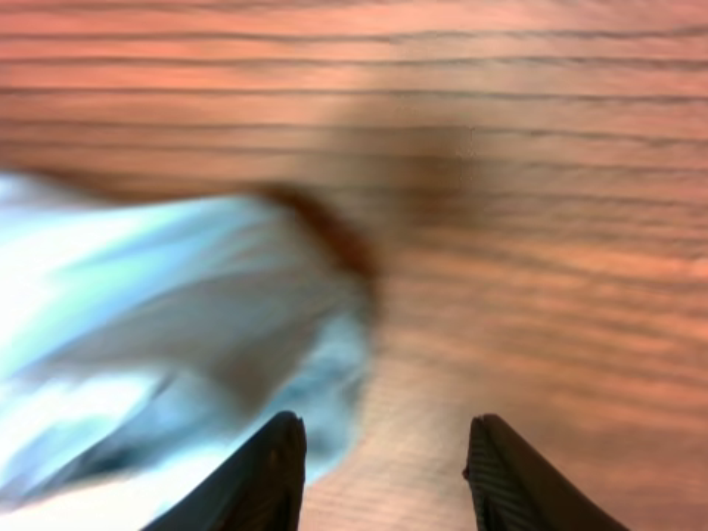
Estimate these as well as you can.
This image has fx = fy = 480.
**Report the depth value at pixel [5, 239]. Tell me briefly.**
Seen from the camera, pixel [5, 239] lies at a depth of 15.2 centimetres.

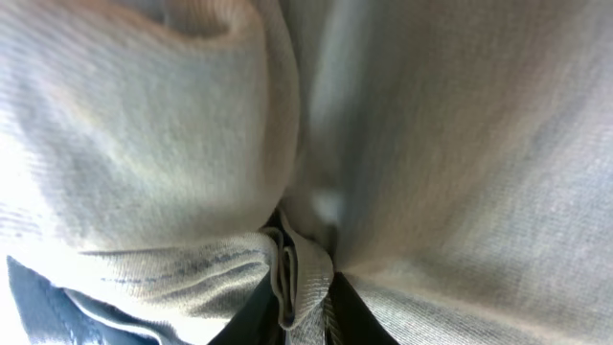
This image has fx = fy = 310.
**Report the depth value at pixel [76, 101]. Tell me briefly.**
Seen from the camera, pixel [76, 101] lies at a depth of 7.9 centimetres.

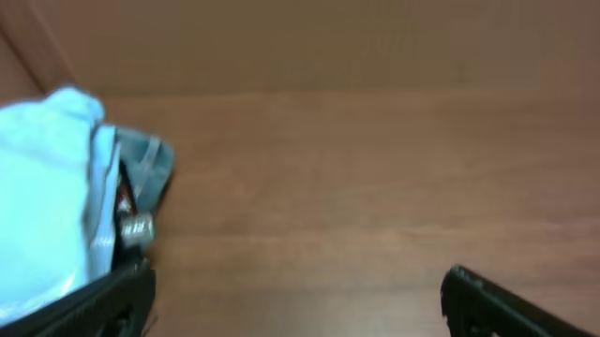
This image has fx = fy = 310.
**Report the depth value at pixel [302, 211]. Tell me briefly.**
Seen from the camera, pixel [302, 211] lies at a depth of 39.3 centimetres.

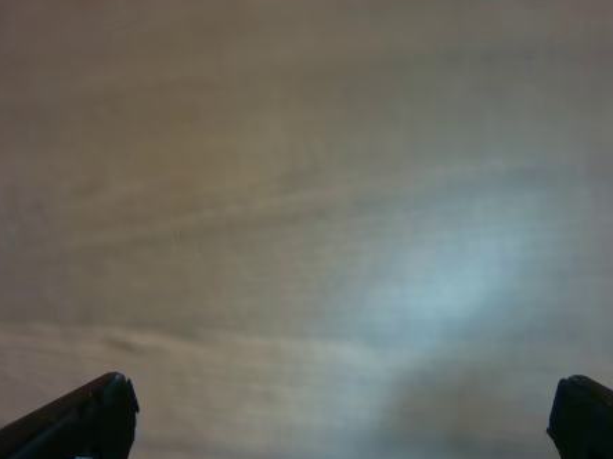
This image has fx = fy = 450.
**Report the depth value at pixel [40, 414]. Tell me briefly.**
Seen from the camera, pixel [40, 414] lies at a depth of 7.5 centimetres.

